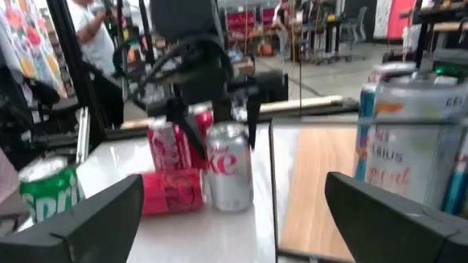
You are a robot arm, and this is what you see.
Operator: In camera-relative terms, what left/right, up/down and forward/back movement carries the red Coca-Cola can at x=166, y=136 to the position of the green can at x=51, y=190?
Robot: Left: 12.0 cm / down: 6.7 cm / back: 10.8 cm
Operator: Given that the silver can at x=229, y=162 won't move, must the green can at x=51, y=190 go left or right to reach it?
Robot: Right
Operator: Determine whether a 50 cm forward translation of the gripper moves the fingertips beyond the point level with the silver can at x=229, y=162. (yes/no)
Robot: Yes
